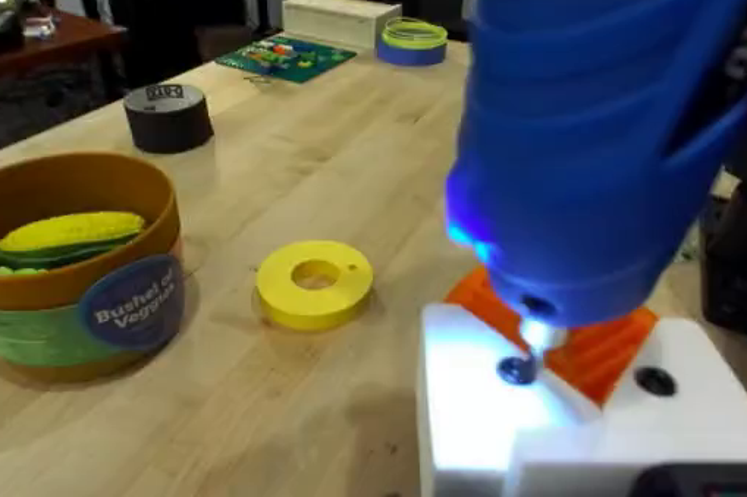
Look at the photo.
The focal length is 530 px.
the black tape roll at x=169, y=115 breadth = 8.4 centimetres
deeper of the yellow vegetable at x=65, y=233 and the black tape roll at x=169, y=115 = The black tape roll
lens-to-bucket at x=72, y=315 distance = 29.5 centimetres
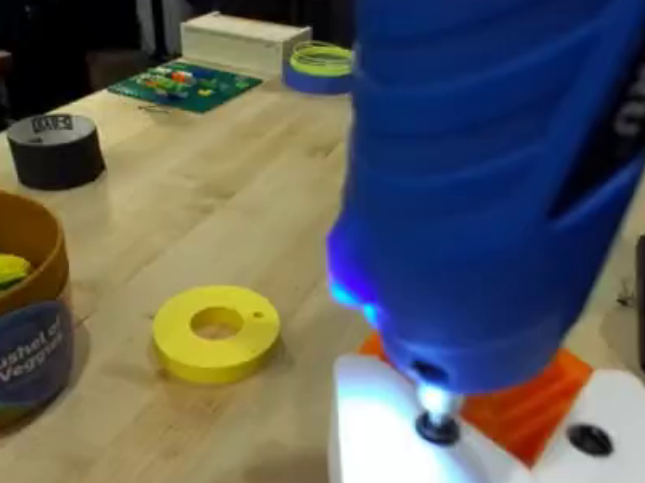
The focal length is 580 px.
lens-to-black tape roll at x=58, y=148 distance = 56.3 centimetres
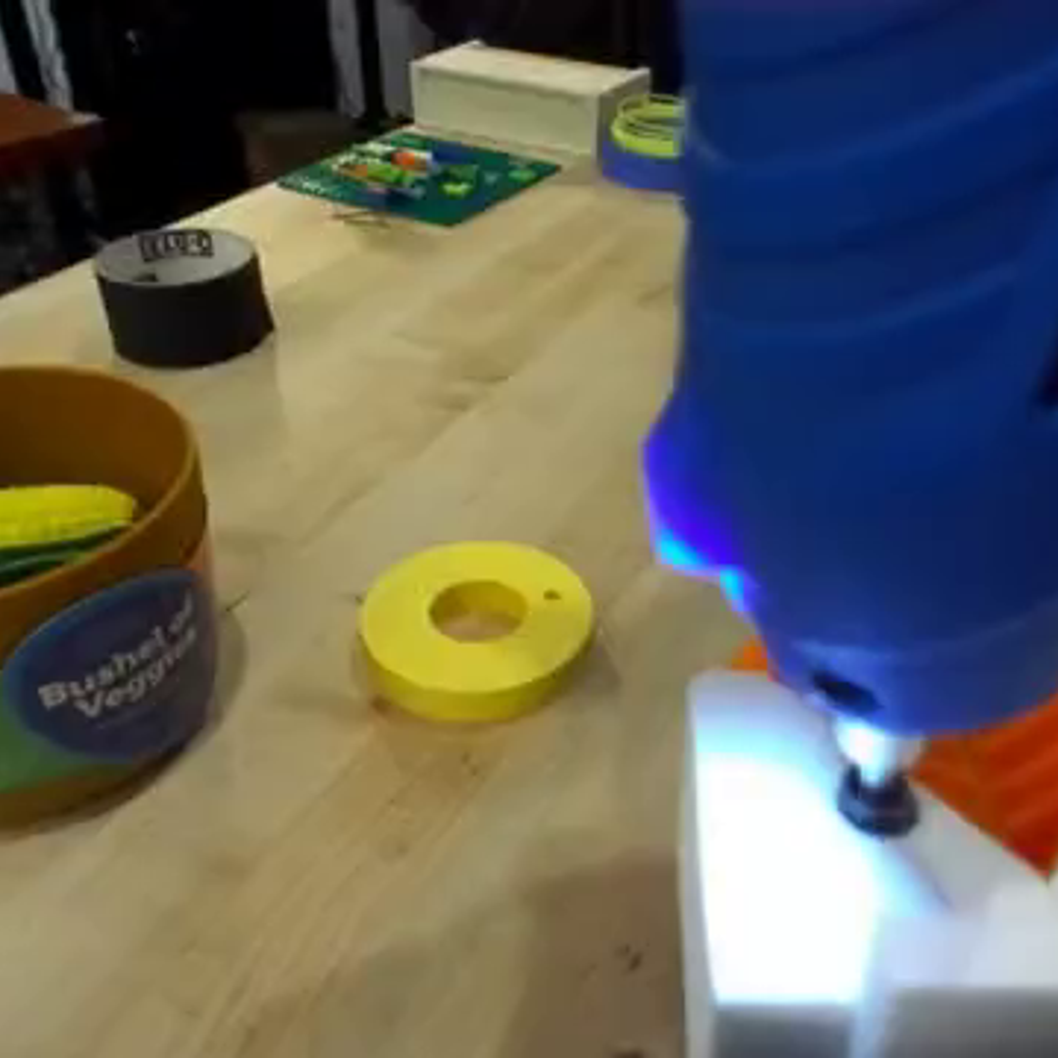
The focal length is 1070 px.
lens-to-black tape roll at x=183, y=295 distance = 56.5 centimetres
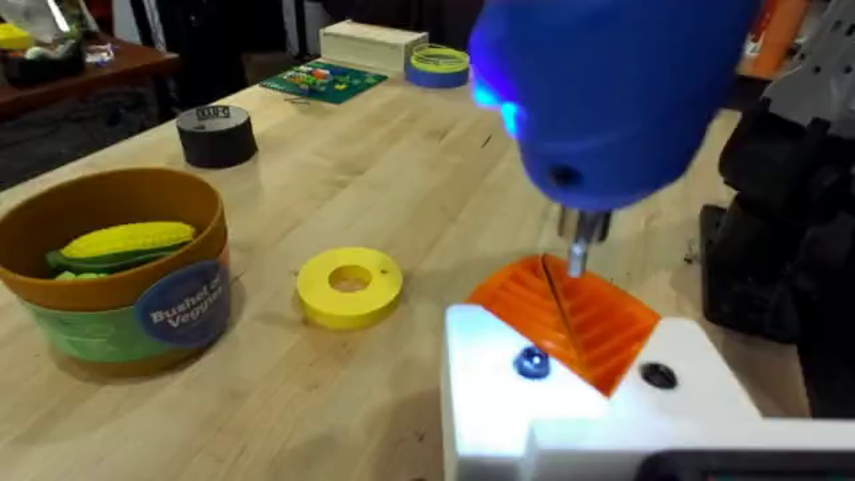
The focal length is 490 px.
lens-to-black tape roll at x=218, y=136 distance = 56.8 centimetres
